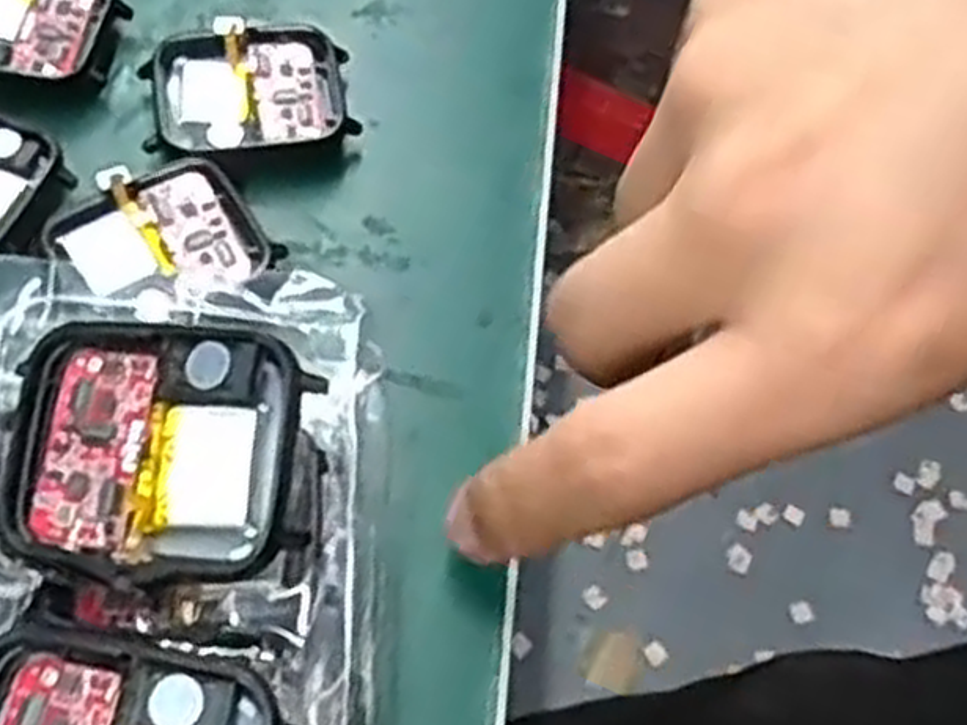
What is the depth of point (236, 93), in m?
0.284
